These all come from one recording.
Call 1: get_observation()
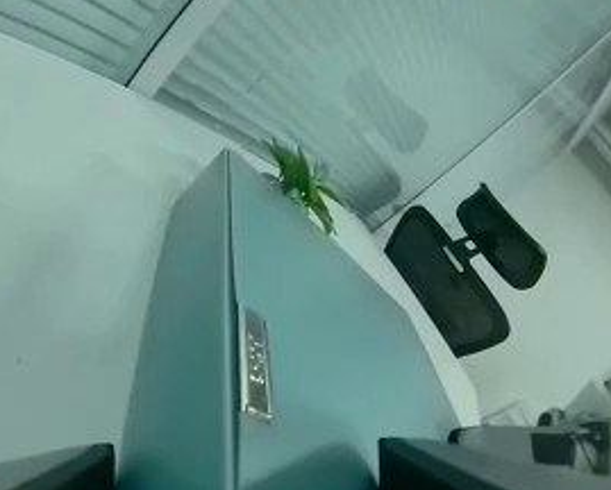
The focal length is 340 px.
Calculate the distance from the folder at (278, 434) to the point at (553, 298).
3208 millimetres.
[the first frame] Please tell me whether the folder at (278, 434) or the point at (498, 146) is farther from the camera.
The point at (498, 146).
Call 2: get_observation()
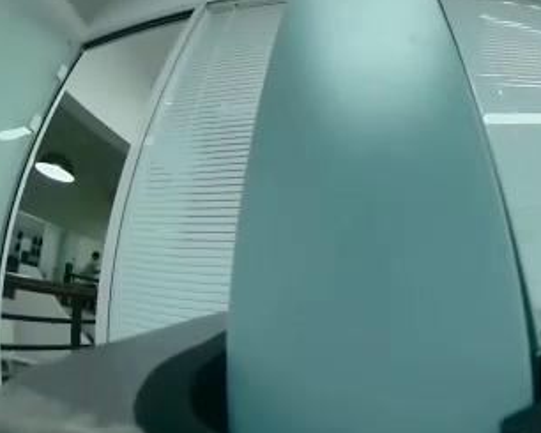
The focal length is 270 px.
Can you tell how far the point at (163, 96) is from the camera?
939 millimetres.
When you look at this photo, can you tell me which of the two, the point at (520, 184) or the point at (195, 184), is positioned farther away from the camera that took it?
The point at (195, 184).
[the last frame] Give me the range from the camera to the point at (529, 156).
495 millimetres.
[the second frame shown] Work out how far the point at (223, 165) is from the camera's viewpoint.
785 millimetres.
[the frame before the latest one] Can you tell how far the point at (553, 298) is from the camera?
2549 millimetres.
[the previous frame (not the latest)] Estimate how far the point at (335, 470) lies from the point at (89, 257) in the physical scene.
134 millimetres.
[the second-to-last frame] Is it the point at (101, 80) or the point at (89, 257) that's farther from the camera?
The point at (101, 80).
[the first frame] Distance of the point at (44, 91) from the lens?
190 millimetres.
